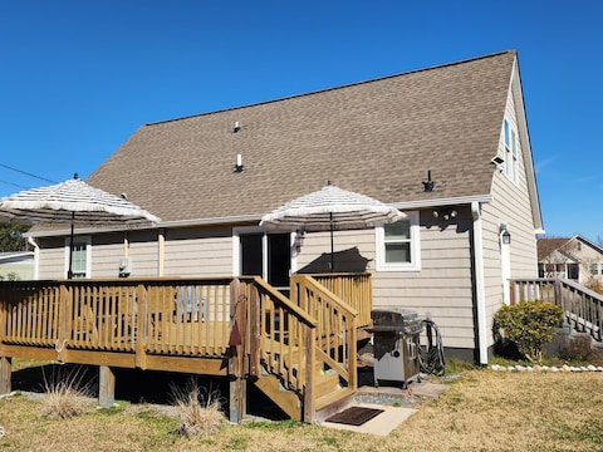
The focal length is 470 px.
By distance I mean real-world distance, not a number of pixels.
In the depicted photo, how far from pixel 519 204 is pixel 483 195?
16.3 feet

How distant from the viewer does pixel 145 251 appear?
12186mm

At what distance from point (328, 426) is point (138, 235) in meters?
8.54

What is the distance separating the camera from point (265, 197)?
1078 centimetres

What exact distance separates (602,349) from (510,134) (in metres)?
5.41

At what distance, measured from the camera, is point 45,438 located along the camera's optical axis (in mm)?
5186

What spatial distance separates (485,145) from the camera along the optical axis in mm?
9184

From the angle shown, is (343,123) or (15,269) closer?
(343,123)

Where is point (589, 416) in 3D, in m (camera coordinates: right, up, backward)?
(3.36, -2.22, -5.48)

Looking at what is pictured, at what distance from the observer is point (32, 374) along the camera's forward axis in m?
8.82

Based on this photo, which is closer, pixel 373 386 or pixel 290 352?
pixel 290 352

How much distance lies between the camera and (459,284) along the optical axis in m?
8.50

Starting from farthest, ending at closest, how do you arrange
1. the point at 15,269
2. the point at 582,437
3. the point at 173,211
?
1. the point at 15,269
2. the point at 173,211
3. the point at 582,437

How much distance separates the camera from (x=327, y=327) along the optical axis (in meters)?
6.41

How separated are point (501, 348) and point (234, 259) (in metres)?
5.95

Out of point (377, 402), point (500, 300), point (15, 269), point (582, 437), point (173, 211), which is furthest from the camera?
point (15, 269)

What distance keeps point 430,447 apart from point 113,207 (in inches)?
216

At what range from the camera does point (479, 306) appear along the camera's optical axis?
8263 mm

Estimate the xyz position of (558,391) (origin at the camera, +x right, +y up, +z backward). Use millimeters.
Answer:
(3636, -2337, -6652)

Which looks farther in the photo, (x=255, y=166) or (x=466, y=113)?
(x=255, y=166)

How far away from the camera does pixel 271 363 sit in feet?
18.5

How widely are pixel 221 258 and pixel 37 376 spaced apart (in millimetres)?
4274

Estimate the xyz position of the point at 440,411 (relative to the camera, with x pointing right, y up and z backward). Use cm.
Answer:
(172, -229, -583)
